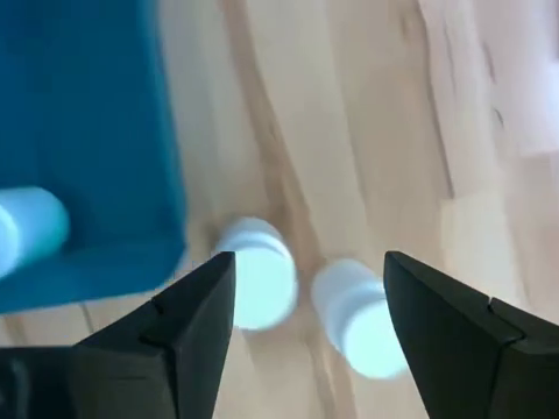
Tell me which of the spot at (x=33, y=126) and the spot at (x=259, y=322) sits nearer to the lens. Answer: the spot at (x=259, y=322)
From the camera, how far is the spot at (x=51, y=27) in cm? Roughly is fine. Write numbers in words. Answer: twenty centimetres
I'd like the distance from the camera to the spot at (x=54, y=238). (Unit: cm) Roughly is fine. Write numbers in words. Answer: twenty centimetres
Can you tell how far the spot at (x=391, y=151) is from the camera in cm? Roughly is fine. Write numbers in words. Answer: twenty-three centimetres
I need the actual distance from the spot at (x=391, y=151) to the spot at (x=33, y=126), not the on-screen one. (Unit: cm) Roughly is fine. Write numbers in words. Answer: twenty-one centimetres
If I'm looking through this camera, how far away is the spot at (x=471, y=192) in cm? Roughly is fine. Write numbers in words. Answer: twenty-four centimetres
